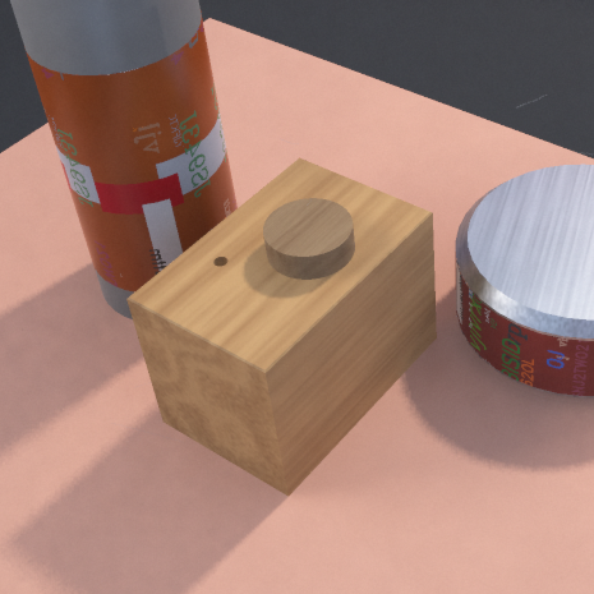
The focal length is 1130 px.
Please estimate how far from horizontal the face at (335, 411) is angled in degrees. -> 90 degrees
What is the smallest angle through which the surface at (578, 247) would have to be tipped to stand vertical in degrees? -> 90 degrees
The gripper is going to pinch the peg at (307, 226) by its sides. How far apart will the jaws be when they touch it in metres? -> 0.027 m
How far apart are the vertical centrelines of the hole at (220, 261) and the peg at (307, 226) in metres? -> 0.027 m
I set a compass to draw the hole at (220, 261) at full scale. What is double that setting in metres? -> 0.004 m
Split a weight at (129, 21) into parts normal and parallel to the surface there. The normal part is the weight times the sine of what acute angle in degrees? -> 1 degree
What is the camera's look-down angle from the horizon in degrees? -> 43 degrees
